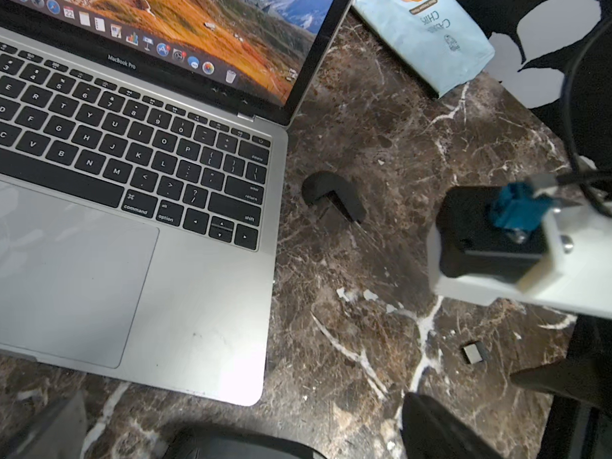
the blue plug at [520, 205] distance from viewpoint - 13 centimetres
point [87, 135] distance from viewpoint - 22 centimetres
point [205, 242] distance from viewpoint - 23 centimetres
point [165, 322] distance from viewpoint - 19 centimetres
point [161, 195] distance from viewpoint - 23 centimetres
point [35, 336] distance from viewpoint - 16 centimetres
